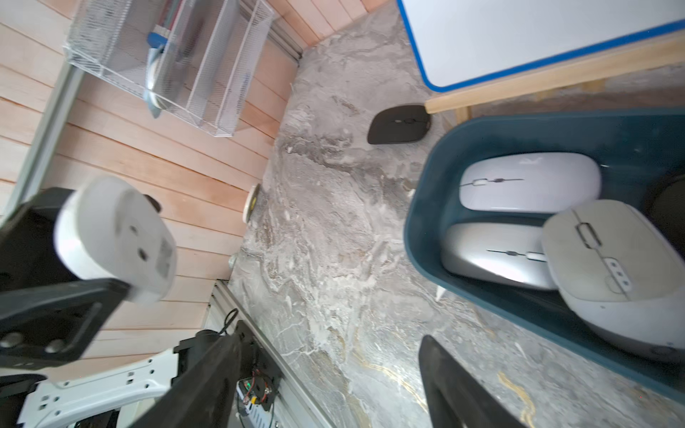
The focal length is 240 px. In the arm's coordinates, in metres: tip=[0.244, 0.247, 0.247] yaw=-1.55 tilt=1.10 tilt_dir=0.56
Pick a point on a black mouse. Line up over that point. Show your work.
Black mouse: pixel (400, 123)
Going straight down, the gripper lands at: (490, 333)
Offset right in the image ≈ -0.054 m
Offset up in the image ≈ 0.276 m
Image right, in the arm's axes = (cos(yaw), sin(yaw)) = (cos(-1.55), sin(-1.55)) = (0.021, -1.000)
Image up, in the arm's axes = (-sin(yaw), cos(yaw)) = (1.000, 0.021)
Move = offset right × image right + offset up × image up = -0.054 × (0.021, -1.000) + 0.276 × (1.000, 0.021) = (0.275, 0.060) m
New position = tip + move = (0.244, 0.247) + (0.275, 0.060) = (0.519, 0.307) m
Length of the move = √(0.275² + 0.060²) = 0.281 m
Lined up to begin with (within 0.02 m)? 0.281 ≥ 0.02, so no
